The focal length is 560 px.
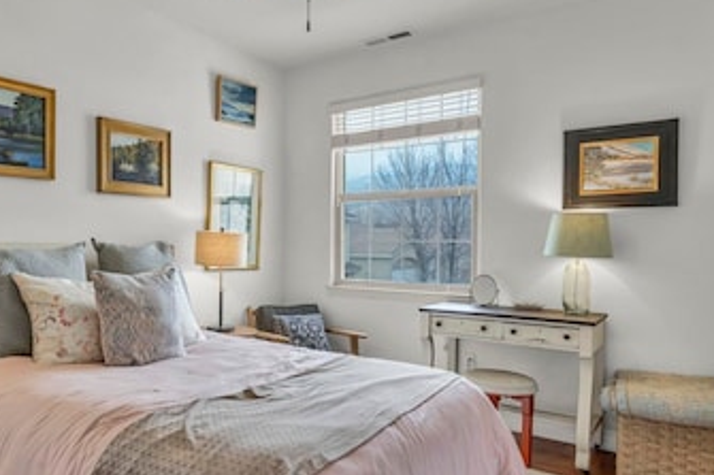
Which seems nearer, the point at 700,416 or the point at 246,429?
the point at 246,429

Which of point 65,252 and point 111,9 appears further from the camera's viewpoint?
point 111,9

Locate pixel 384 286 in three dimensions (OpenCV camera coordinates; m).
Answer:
(0.17, 0.39, 4.50)

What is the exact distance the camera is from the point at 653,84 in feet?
12.0

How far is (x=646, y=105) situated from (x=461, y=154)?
1118mm

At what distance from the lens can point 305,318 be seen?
421cm

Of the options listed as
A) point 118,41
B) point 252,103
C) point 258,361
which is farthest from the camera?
point 252,103

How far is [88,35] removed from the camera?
316cm

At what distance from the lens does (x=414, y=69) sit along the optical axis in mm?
4355

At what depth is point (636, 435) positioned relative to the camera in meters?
3.19

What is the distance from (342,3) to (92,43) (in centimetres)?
156

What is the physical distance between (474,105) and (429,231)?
3.10ft

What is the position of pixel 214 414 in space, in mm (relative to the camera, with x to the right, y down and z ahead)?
(-430, 524, 1592)

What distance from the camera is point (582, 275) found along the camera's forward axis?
3712 mm

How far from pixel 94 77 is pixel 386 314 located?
106 inches

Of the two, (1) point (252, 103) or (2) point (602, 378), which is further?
(1) point (252, 103)

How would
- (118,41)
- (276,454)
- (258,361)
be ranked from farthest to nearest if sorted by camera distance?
(118,41), (258,361), (276,454)

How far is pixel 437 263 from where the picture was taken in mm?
4344

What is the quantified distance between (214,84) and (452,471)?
3.27 metres

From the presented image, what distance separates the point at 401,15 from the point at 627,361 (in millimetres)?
2558

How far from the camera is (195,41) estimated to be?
3915mm

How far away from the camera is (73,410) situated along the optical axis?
63.0 inches

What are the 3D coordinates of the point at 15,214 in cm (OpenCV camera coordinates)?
(-185, -13, 276)
